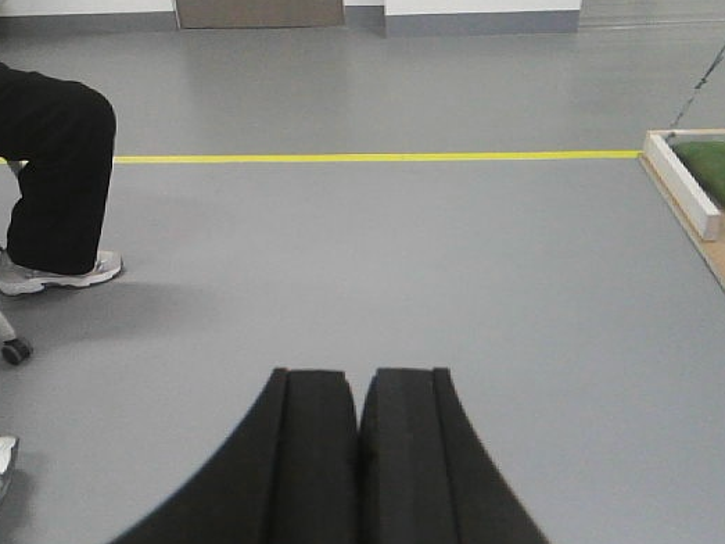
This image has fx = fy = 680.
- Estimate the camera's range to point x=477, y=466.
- 11.3 cm
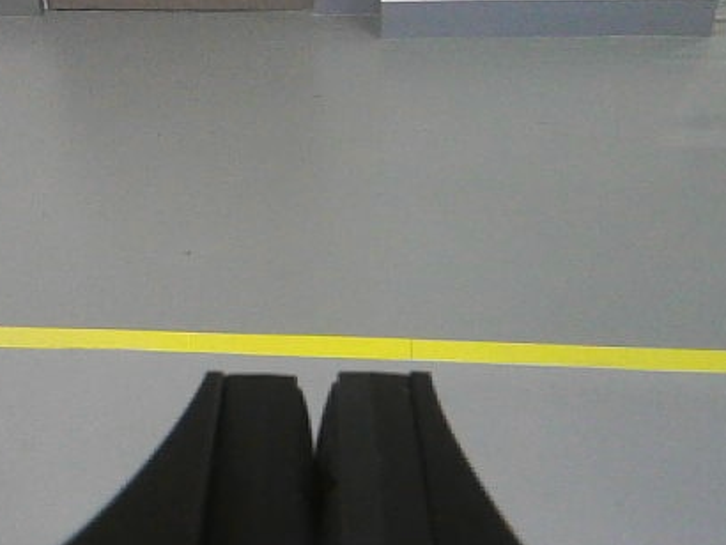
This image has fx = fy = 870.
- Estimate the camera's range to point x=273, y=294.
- 157.8 cm
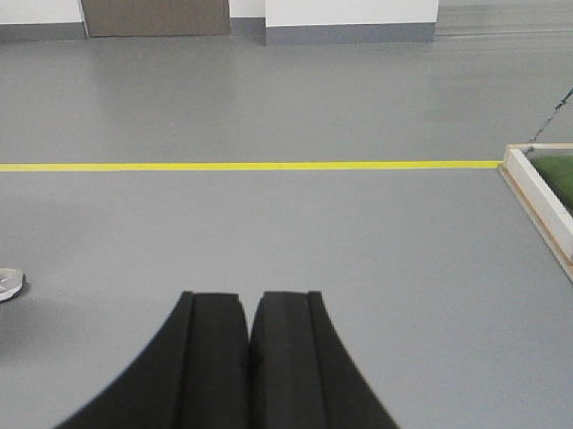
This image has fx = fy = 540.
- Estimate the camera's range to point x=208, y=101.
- 245.4 cm
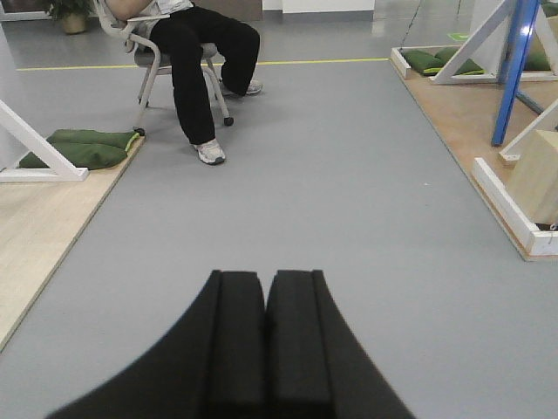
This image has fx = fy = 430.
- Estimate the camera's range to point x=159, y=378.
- 8.7 cm
